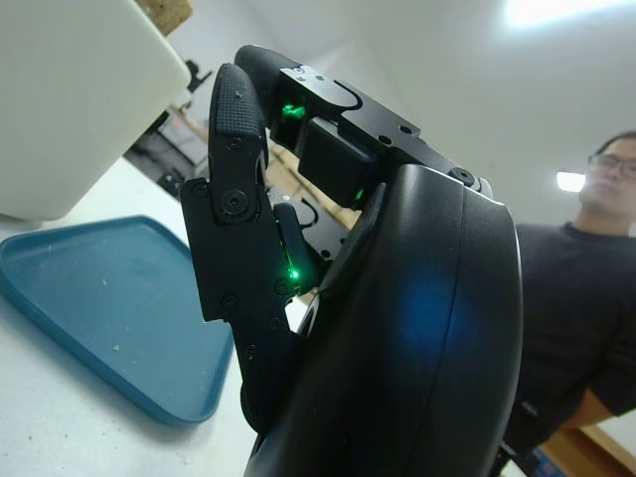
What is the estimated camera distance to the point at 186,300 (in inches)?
12.33

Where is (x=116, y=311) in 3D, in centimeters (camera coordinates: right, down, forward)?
(-14.4, 5.7, 22.3)

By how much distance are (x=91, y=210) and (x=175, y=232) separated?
0.146 meters

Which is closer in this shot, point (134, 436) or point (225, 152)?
point (225, 152)

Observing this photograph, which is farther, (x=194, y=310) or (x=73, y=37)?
(x=194, y=310)

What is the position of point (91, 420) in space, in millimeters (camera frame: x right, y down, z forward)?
(-112, 96, 151)

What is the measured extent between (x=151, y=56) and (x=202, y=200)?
17.2 centimetres

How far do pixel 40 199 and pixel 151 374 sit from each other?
146 millimetres

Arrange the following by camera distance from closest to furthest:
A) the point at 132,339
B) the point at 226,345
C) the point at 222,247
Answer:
1. the point at 222,247
2. the point at 132,339
3. the point at 226,345

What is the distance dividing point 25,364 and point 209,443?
118 millimetres

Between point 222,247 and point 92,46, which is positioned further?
point 92,46

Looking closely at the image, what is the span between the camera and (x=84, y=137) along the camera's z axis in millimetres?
201

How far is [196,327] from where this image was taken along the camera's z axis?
28.8cm

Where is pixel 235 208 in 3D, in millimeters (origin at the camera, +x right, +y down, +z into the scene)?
(-19, -7, 77)

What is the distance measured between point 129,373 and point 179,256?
7.92 inches

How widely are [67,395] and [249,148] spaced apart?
16.8 centimetres

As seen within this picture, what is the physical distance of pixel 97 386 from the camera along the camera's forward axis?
16.7cm

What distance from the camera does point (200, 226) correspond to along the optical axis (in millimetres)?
77

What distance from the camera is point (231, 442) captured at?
0.214m

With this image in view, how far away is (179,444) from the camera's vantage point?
180 mm

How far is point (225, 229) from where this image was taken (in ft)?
0.252

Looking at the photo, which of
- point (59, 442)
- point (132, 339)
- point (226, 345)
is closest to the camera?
point (59, 442)

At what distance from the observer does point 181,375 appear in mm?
225
